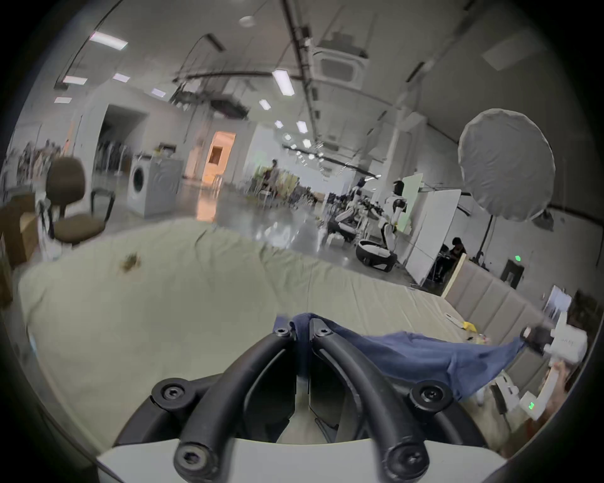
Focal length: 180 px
pixel (174, 108) range from camera: 437 centimetres
which nearer pixel (153, 324) or pixel (175, 310): pixel (153, 324)
lens-to-pixel (257, 271) distance: 70 centimetres
Distance (pixel (286, 144), pixel (175, 310)): 809 centimetres
camera depth of pixel (243, 170): 640 centimetres
